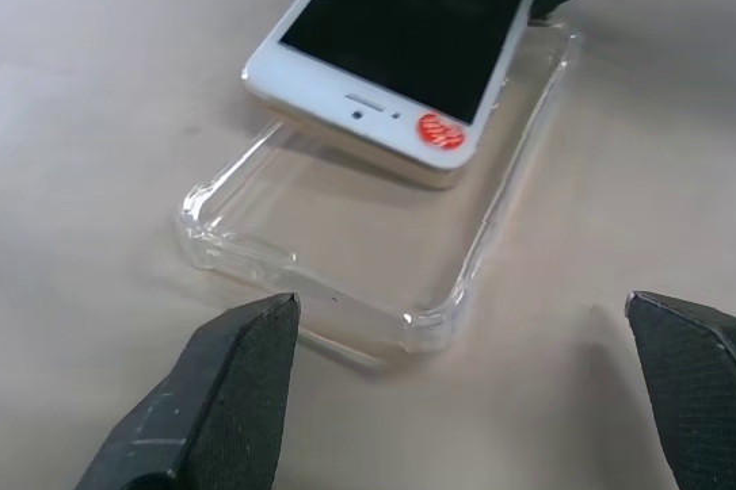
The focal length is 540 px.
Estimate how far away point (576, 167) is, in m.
0.14
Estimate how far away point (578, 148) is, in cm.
14.2
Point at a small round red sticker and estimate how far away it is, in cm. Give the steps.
Pixel: (443, 134)
Opposite edges: (419, 122), (461, 144)
Size in the image = sqrt((461 - 419)^2 + (144 - 122)^2) = 47 px
True size ≈ 1.1 cm
Depth = focal length * true size / size in the image = 540 * 1.1 / 47 = 12.6 cm
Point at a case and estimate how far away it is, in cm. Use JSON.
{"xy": [381, 253], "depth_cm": 11.9}
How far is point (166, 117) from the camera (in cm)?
13.1
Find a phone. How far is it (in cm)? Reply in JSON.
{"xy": [389, 56], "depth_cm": 13.2}
